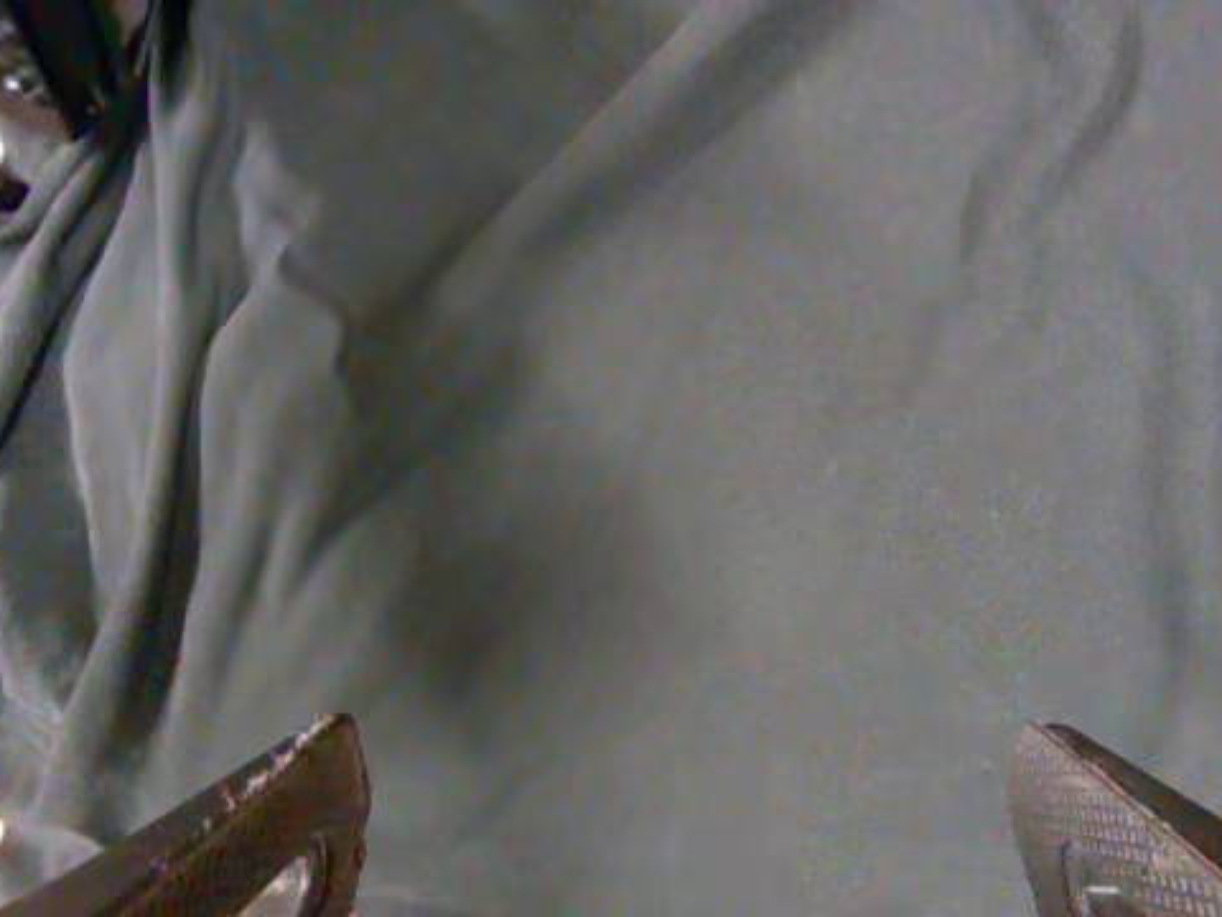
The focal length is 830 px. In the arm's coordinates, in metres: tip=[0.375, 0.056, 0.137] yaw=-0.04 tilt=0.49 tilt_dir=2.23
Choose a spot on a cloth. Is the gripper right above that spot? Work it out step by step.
Cloth: pixel (683, 396)
Spot straight below the gripper: (879, 551)
Error right in the picture: about -0.060 m
Error up in the picture: about 0.044 m
Picture right, in the arm's axes = (cos(yaw), sin(yaw)) = (cos(-0.04), sin(-0.04)) = (0.999, -0.040)
Picture up, in the arm's axes = (-sin(yaw), cos(yaw)) = (0.040, 0.999)
Move = error right * picture right + error up * picture up = -0.060 * (0.999, -0.040) + 0.044 * (0.040, 0.999) = (-0.058, 0.046) m
New position = tip + move = (0.375, 0.056) + (-0.058, 0.046) = (0.317, 0.102) m
Length of the move = sqrt((-0.058)^2 + 0.046^2) = 0.074 m
Lined up (within 0.02 m)? 0.074 >= 0.02, so no
